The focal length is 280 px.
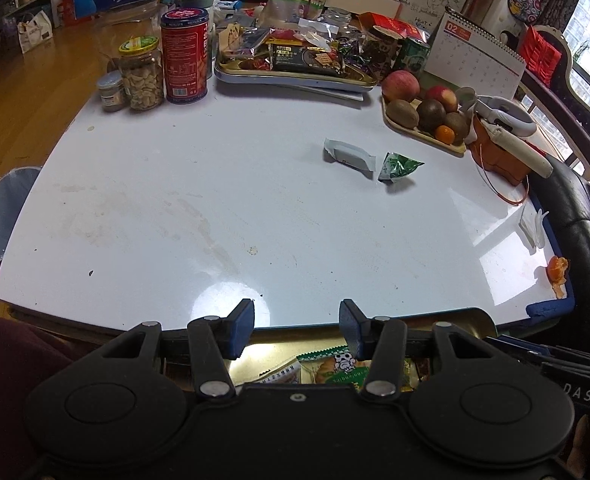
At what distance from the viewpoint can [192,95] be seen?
1.318 ft

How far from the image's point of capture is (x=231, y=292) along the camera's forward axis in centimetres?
27.7

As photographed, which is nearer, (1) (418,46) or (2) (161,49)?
(2) (161,49)

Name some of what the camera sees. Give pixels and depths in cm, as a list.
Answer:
- red can (184,56): 33.5 cm
- orange box (499,160): 45.6 cm
- green packet (398,168): 37.1 cm
- white snack packet (348,157): 38.2 cm
- nut jar (140,74): 32.7 cm
- fruit tray (425,137): 46.4 cm

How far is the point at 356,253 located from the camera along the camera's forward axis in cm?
32.4

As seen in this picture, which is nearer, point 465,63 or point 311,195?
point 311,195

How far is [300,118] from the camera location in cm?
43.3

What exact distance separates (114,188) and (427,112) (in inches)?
21.23

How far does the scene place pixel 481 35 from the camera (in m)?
0.394

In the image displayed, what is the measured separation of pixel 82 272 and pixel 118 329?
84 millimetres

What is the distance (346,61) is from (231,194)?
1.169ft

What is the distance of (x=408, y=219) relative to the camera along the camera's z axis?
0.367 metres

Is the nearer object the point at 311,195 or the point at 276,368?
the point at 276,368

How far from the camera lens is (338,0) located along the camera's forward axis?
160.5cm

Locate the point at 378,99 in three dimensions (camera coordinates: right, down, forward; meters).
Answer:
(0.175, -0.294, 0.519)

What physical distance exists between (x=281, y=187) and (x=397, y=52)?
42.5cm

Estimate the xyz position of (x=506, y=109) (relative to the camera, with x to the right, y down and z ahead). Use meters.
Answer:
(0.471, -0.291, 0.445)

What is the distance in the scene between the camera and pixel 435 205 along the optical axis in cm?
39.3
